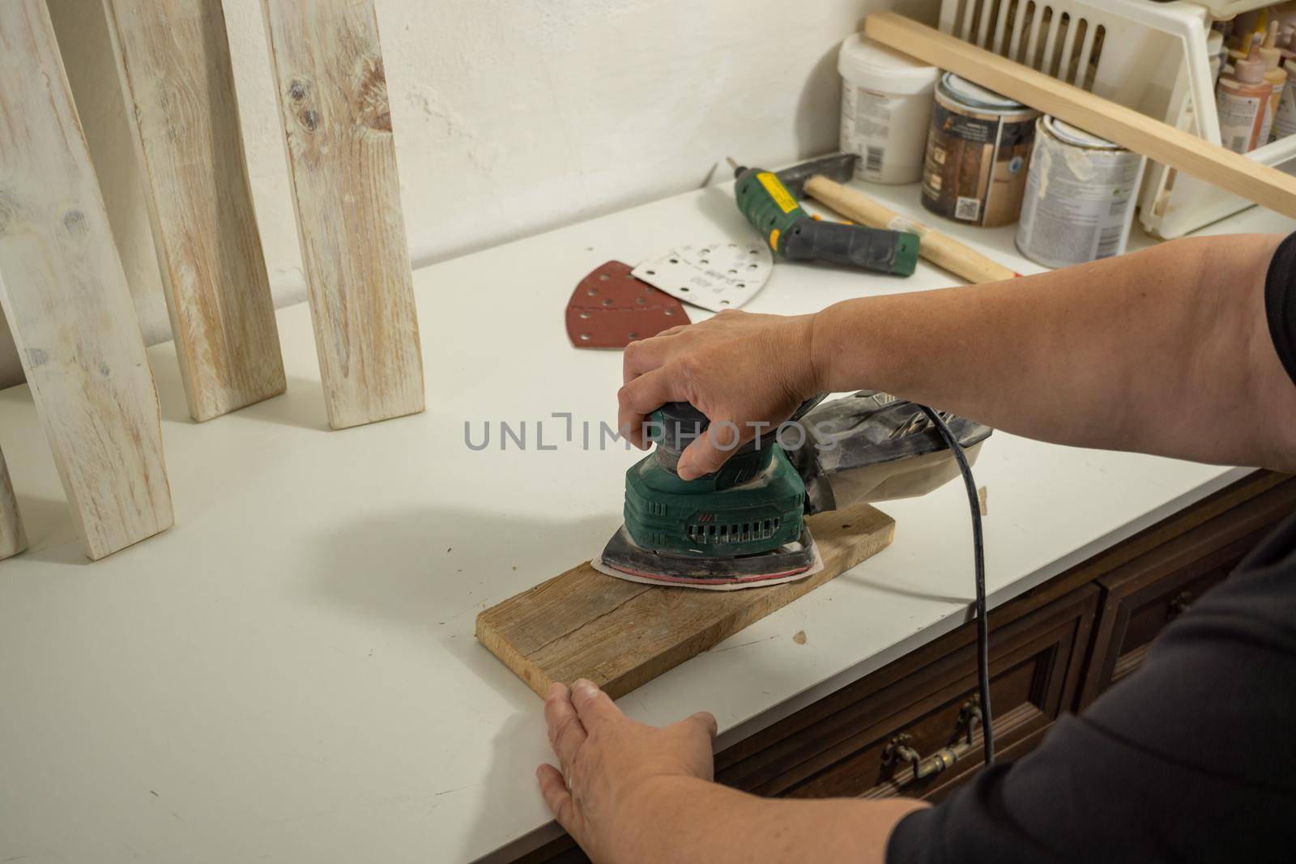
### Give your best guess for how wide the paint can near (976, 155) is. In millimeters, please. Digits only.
111

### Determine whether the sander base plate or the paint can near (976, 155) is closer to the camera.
sander base plate

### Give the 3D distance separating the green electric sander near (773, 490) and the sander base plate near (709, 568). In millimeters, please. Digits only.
60

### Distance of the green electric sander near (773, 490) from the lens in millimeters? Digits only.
976

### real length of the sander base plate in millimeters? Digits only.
138

